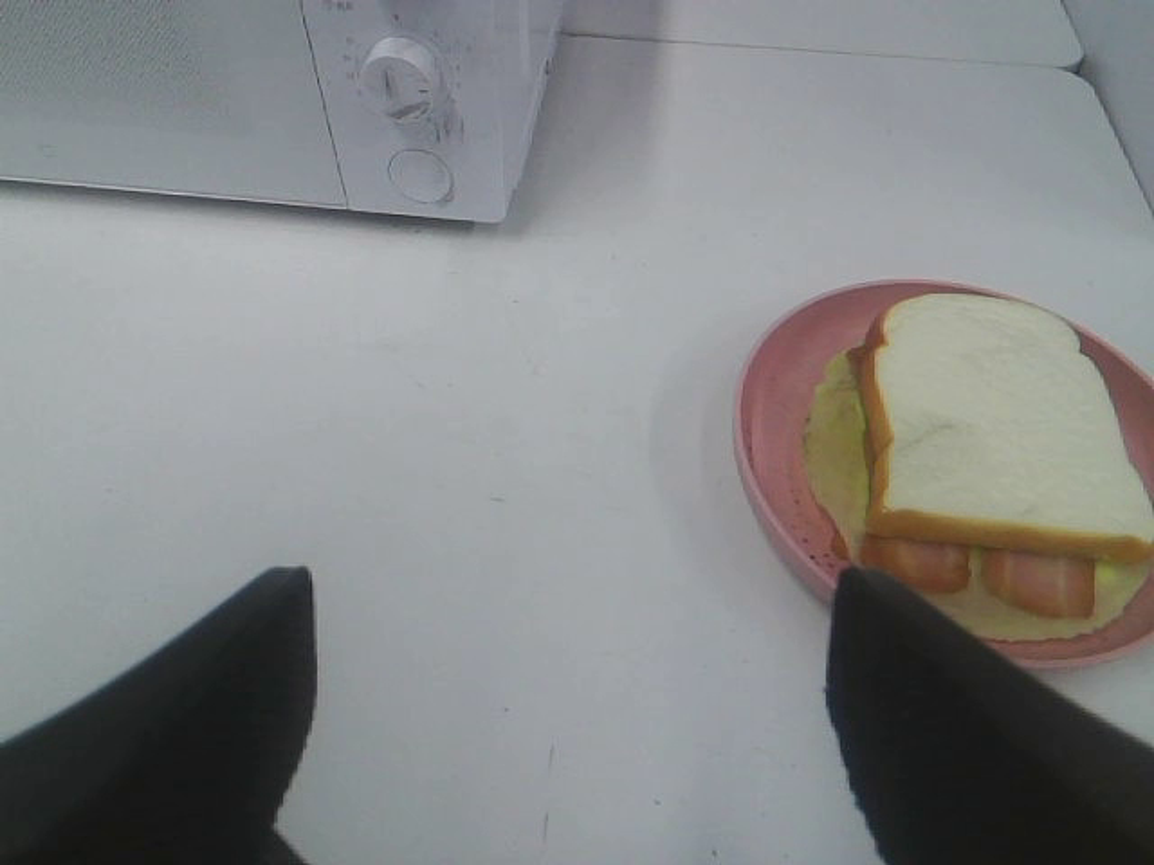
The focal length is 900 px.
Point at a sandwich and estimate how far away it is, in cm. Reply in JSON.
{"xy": [967, 460], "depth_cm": 37.7}
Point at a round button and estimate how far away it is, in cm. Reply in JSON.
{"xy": [419, 172], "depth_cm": 50.0}
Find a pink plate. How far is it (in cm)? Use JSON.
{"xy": [787, 361], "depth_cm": 45.4}
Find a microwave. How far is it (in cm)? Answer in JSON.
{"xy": [370, 107], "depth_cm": 47.1}
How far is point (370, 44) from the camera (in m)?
0.44
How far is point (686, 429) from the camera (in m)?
0.45
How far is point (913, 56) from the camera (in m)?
0.68
